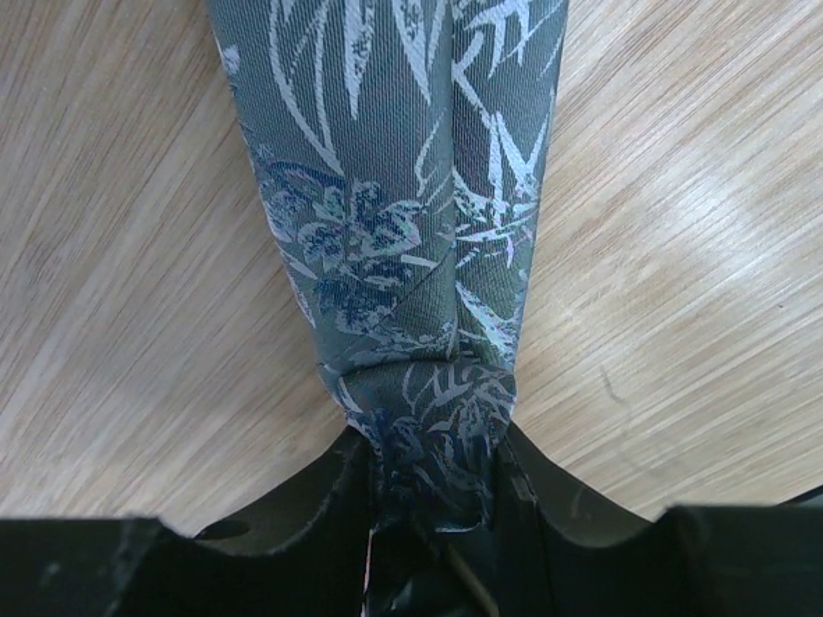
- Euclidean distance to the fabric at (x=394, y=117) from fingertips: 0.089 m
